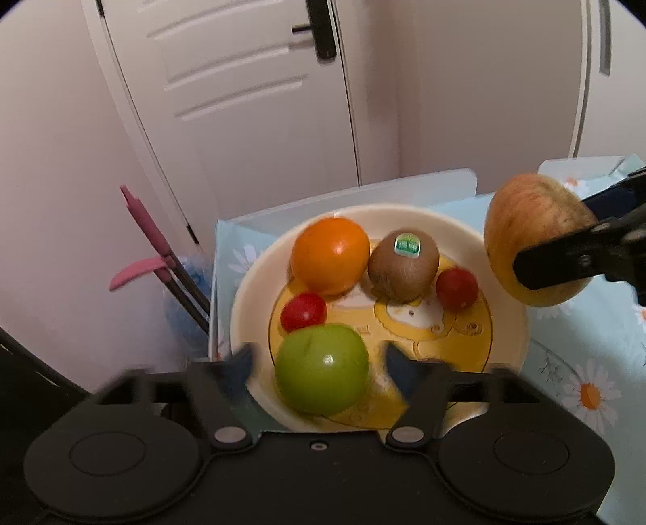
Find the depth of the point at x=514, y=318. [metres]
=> 0.167m.
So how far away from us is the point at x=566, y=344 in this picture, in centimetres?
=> 17.1cm from the camera.
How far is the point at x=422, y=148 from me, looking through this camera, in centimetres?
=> 96.7cm or so.
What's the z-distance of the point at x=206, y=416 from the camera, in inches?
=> Maybe 2.6in.
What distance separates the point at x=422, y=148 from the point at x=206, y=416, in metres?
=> Looks like 1.105m.
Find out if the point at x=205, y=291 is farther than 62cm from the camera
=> yes
